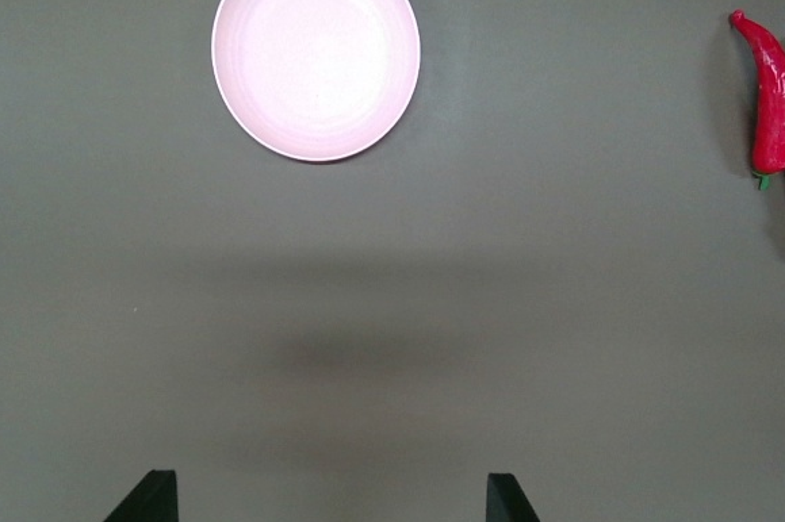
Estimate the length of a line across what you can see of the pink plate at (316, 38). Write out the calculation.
Real span ≈ 19.5 cm
Opposite edges: (213, 57), (418, 57)
Apparent span = 418 - 213 = 205 px
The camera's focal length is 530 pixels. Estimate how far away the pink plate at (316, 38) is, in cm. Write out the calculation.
Depth = focal length × real span / apparent span = 530 × 19.5 / 205 = 50.4 cm
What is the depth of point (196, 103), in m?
0.526
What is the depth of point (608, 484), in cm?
61.7
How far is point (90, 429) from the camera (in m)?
0.609
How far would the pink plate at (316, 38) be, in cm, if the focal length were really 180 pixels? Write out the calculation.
Depth = focal length × real span / apparent span = 180 × 19.5 / 205 = 17.1 cm
